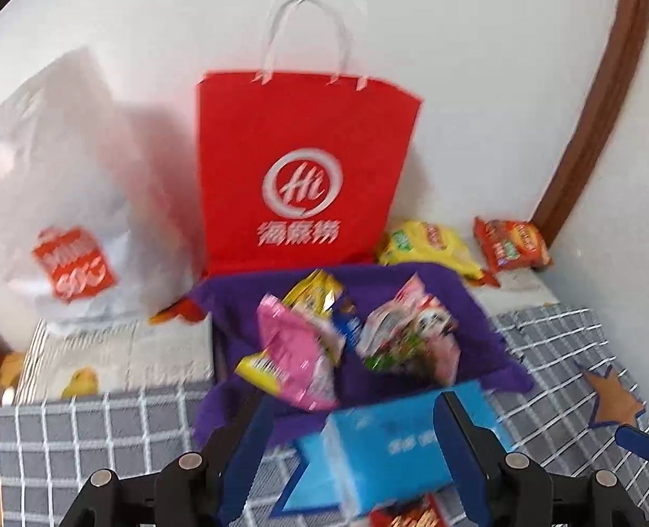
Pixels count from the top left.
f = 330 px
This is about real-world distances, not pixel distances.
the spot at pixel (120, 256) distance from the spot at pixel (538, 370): 53.6 cm
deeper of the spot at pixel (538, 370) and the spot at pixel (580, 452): the spot at pixel (538, 370)
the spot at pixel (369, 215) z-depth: 40.2 cm
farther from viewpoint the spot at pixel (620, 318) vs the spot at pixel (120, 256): the spot at pixel (620, 318)
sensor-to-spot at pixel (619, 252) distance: 45.7 cm
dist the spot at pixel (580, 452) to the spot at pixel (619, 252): 44.1 cm
